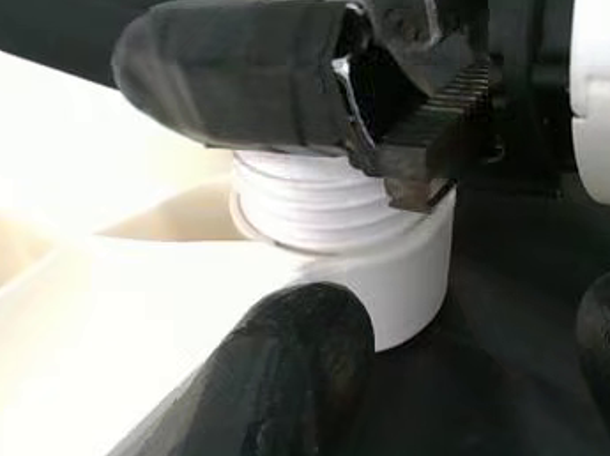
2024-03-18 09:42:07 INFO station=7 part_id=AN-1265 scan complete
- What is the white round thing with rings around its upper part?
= It looks like a white plastic cylindrical part with a ridged, thread-like upper section.
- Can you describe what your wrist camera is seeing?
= Dark gripper parts are close around a white cylindrical plastic piece with ridges, with a very bright area on the left and a dark surface on the right.
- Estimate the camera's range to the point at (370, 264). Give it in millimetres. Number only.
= 156
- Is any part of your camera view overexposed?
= Yes, the left side is so bright that it is washed out to nearly plain white.
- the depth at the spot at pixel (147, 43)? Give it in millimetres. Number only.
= 134
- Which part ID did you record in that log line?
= The recorded part ID is AN-1265.
